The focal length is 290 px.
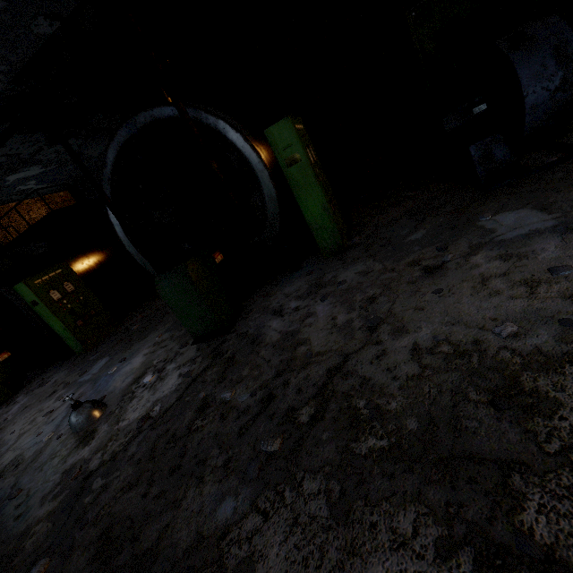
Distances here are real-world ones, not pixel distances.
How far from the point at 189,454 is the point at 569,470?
2796 mm

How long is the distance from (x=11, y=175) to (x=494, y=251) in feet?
58.7

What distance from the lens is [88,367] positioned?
22.6 ft

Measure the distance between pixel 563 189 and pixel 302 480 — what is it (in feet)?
15.0

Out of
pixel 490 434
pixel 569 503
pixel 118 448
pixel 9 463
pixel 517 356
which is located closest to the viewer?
pixel 569 503

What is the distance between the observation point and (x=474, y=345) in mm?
2295

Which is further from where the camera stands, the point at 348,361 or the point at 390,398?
the point at 348,361

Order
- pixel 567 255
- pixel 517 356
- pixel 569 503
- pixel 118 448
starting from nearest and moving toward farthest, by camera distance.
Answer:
pixel 569 503 < pixel 517 356 < pixel 567 255 < pixel 118 448

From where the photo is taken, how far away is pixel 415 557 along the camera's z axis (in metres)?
1.42

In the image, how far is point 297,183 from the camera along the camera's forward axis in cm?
490

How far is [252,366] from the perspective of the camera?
355cm

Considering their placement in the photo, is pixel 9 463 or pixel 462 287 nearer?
pixel 462 287

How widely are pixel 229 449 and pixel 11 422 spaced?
6.62 m

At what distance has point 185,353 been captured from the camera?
4867mm

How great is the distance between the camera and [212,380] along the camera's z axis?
3.72 meters

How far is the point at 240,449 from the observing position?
2518 mm

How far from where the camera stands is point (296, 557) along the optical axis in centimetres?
165

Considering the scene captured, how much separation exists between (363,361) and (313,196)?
3198 millimetres

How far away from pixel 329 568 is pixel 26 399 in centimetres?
872

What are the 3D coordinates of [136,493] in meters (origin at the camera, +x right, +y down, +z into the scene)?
(-1.39, 1.92, 2.66)

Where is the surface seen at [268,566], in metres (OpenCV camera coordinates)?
(-0.11, 1.64, 1.68)

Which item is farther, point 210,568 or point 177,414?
point 177,414

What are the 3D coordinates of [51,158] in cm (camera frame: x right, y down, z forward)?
(-1081, -591, 1318)
